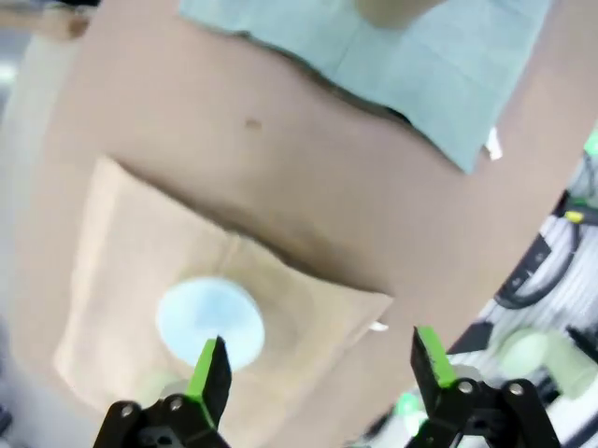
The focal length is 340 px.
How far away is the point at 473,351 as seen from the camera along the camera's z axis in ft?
1.87

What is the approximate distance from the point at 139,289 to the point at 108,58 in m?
0.27

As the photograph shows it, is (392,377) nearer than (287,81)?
No

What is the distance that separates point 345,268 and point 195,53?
0.919 ft

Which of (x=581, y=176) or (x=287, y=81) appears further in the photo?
(x=581, y=176)

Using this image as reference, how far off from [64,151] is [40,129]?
4.139 ft

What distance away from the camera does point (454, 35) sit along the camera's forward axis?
0.29m

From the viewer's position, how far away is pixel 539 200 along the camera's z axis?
34.1 cm

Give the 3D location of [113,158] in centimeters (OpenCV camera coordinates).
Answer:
(-20.8, -7.9, 33.8)

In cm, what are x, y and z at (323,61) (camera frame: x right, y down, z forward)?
(2.4, -16.1, 29.8)

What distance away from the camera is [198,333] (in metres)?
0.34

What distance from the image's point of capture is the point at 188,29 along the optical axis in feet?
0.97

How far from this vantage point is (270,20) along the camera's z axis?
283 mm

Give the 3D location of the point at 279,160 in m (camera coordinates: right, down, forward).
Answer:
(-0.019, -0.069, 0.337)

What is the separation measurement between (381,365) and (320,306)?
140mm

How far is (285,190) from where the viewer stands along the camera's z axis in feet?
1.14

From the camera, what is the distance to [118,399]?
1.444 feet

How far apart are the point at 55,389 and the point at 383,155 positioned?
2.197 feet

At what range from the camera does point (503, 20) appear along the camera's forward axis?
27.3 centimetres

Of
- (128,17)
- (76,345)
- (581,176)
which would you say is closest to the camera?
(128,17)

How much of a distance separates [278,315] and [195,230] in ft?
0.44

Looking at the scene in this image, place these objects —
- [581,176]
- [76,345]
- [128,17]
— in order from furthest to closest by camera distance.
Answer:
[581,176], [76,345], [128,17]

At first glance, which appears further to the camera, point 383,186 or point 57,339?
point 57,339
